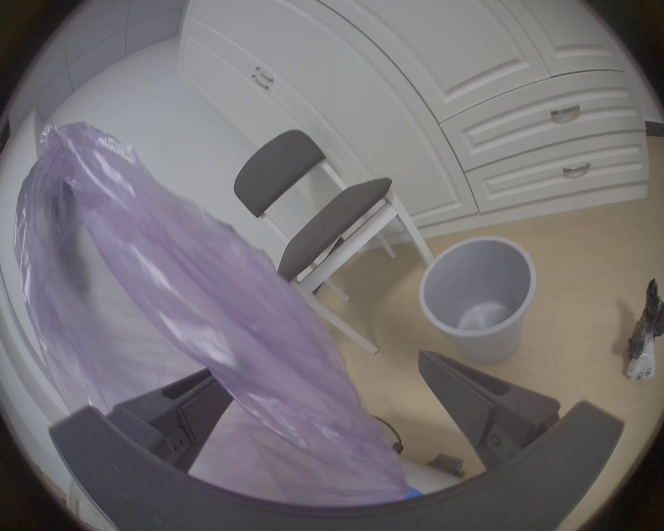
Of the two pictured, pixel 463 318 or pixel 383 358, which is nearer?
pixel 463 318

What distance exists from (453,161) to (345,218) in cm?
46.2

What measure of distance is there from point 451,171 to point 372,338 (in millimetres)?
682

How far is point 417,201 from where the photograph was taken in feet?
2.27

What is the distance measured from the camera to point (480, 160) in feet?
1.39

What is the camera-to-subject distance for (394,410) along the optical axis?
1.333ft

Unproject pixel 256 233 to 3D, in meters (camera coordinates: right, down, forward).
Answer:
(-0.464, -0.202, 1.042)

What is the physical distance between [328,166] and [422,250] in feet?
1.66

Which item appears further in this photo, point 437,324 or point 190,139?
point 190,139

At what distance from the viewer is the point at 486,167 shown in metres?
0.43

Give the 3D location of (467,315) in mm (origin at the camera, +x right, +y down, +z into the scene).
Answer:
(396, 145, 438)

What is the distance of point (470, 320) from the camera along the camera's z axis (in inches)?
16.93

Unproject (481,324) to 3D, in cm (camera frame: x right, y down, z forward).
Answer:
(42.3, 16.5, 40.4)

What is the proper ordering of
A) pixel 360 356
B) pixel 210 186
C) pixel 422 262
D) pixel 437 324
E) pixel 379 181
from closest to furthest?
1. pixel 437 324
2. pixel 379 181
3. pixel 360 356
4. pixel 422 262
5. pixel 210 186

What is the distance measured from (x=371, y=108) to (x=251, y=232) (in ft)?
2.95

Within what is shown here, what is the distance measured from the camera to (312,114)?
59.2 centimetres

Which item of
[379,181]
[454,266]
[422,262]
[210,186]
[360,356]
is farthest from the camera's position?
[210,186]

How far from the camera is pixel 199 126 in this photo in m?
0.76

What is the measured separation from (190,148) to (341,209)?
42.80 inches

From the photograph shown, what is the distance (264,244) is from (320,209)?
1.333ft

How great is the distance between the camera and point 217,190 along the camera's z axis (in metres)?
0.91

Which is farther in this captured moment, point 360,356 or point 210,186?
point 210,186

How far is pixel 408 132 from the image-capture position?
49.0 cm
